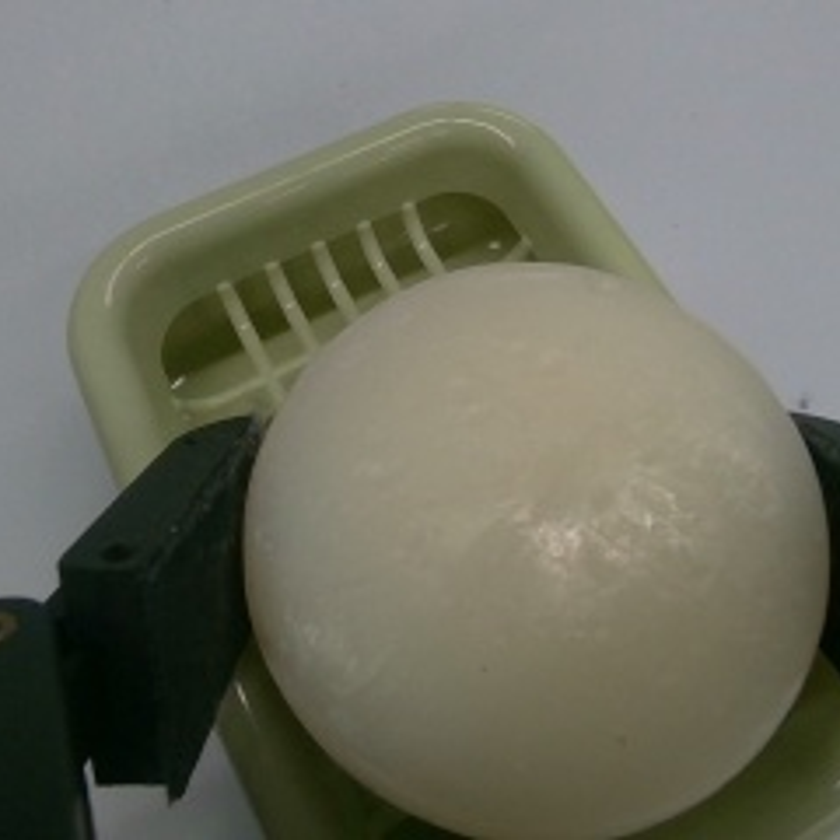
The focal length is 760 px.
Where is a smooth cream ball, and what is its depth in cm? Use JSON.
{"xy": [537, 530], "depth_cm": 7.1}
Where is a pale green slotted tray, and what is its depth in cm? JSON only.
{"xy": [222, 288], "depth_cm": 12.7}
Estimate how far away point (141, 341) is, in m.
0.12
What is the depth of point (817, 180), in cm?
16.5
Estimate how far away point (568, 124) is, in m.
0.17
